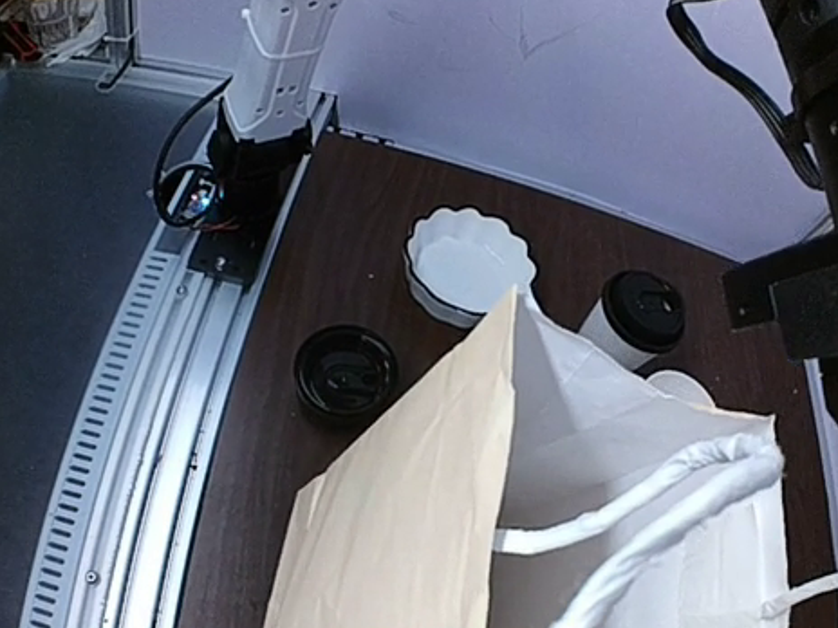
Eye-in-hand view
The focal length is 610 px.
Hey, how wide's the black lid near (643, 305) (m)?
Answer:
0.083 meters.
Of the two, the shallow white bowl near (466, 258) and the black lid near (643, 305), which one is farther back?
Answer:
The shallow white bowl.
